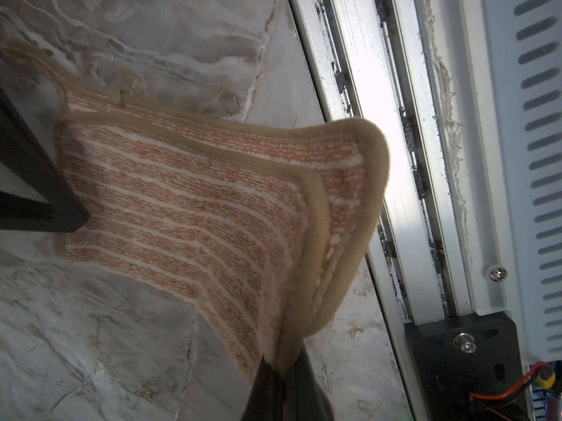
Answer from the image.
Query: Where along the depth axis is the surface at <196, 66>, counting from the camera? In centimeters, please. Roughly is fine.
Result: Judging by eye, the surface at <196, 66> is 15 centimeters from the camera.
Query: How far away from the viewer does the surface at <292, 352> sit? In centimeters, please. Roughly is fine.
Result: The surface at <292, 352> sits 8 centimeters from the camera.
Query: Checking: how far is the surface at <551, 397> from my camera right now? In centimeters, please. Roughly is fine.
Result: The surface at <551, 397> appears at a camera distance of 16 centimeters.
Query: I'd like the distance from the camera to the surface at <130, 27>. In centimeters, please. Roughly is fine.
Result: From the lens, the surface at <130, 27> is about 15 centimeters away.
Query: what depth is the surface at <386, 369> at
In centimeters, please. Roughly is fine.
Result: The distance from the camera to the surface at <386, 369> is 19 centimeters.
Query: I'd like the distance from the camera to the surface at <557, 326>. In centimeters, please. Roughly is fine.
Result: The depth of the surface at <557, 326> is 16 centimeters.
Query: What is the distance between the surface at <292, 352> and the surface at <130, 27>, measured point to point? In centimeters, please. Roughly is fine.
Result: The vector from the surface at <292, 352> to the surface at <130, 27> has a length of 19 centimeters.
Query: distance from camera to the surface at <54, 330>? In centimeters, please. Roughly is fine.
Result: From the viewpoint of this photo, the surface at <54, 330> is 23 centimeters away.
